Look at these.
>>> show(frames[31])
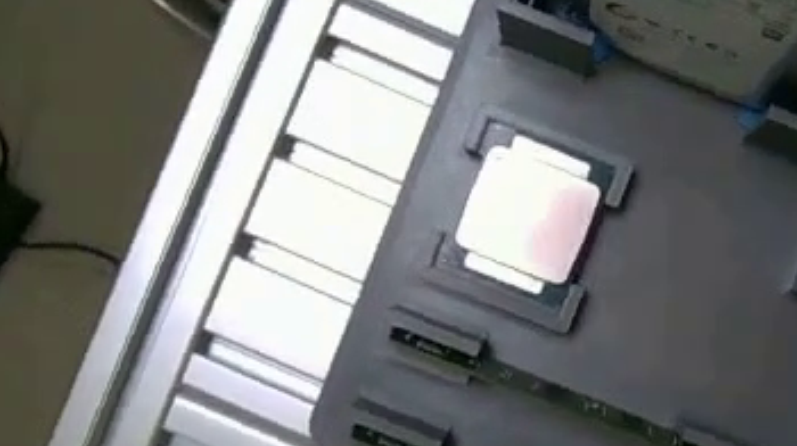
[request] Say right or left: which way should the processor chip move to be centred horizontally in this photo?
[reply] Left.
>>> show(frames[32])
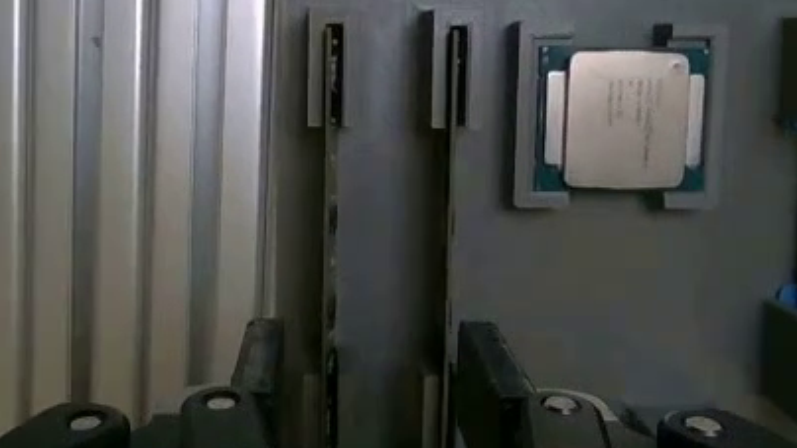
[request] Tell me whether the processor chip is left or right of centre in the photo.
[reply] Right.
